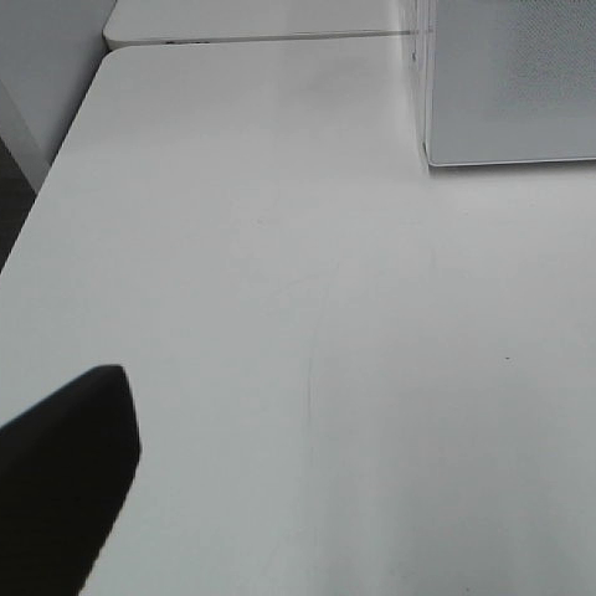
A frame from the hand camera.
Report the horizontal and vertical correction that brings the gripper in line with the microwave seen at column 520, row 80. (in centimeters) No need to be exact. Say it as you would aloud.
Twelve centimetres right, four centimetres up

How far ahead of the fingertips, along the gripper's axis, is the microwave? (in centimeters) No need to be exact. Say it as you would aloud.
Forty centimetres

